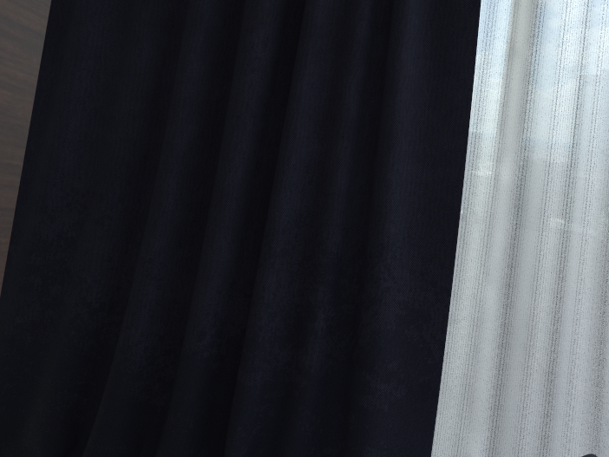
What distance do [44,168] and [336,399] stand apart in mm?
1130

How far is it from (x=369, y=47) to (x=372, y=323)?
80 centimetres

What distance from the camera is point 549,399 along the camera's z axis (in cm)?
210

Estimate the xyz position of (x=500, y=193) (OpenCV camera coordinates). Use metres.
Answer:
(0.56, -0.10, 2.18)

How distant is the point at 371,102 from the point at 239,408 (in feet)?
3.12

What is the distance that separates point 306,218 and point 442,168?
0.42 meters

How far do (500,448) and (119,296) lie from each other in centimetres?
119

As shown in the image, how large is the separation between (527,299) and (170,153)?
111 cm

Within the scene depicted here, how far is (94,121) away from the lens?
2390 mm

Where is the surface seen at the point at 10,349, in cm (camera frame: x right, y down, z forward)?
(-90, 37, 240)

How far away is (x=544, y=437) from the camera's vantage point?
2.10 meters

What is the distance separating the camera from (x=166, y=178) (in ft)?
7.43

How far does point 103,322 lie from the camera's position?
2380 millimetres

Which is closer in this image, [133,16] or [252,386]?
[252,386]

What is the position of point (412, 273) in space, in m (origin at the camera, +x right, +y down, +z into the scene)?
(0.30, 0.12, 2.15)

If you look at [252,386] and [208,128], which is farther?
[208,128]

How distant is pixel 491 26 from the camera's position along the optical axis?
2162mm

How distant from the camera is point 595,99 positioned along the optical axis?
2.13 metres

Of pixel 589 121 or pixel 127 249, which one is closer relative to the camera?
pixel 589 121

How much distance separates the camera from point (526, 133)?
6.89 feet

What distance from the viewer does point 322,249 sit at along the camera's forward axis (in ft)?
7.17
